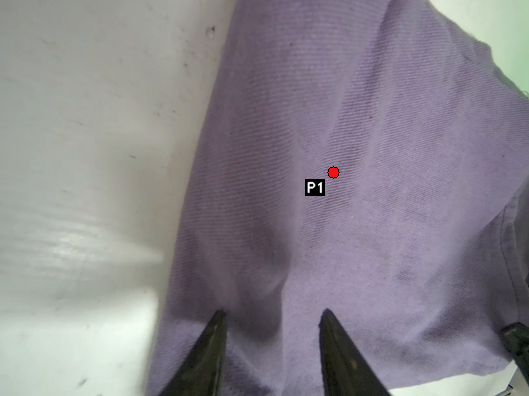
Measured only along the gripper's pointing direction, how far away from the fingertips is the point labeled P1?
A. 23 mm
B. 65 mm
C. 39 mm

C

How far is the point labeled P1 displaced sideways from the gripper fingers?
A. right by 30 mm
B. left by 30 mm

A

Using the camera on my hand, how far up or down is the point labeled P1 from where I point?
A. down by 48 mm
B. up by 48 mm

B

